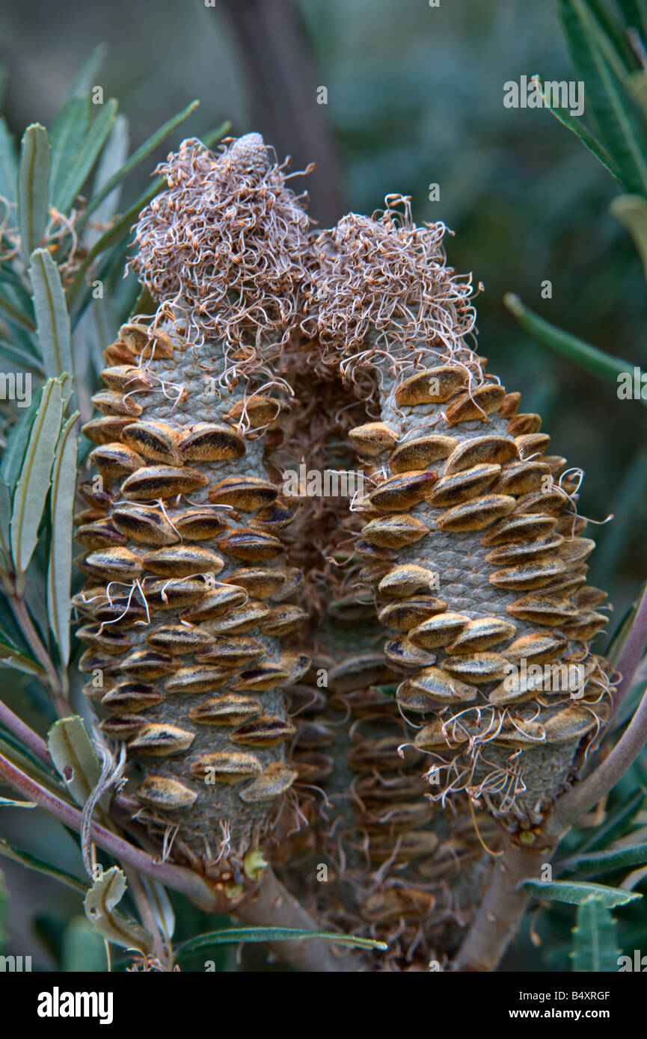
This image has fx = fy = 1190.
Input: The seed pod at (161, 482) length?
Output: 1.8 cm.
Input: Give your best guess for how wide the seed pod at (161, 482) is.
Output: 0.6 cm.
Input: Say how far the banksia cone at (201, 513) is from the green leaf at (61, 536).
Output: 3.7 cm.
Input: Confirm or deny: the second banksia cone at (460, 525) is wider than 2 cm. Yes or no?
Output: Yes.
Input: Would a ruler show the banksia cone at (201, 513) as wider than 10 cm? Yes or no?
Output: No.
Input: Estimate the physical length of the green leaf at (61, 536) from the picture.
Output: 5.6 cm.
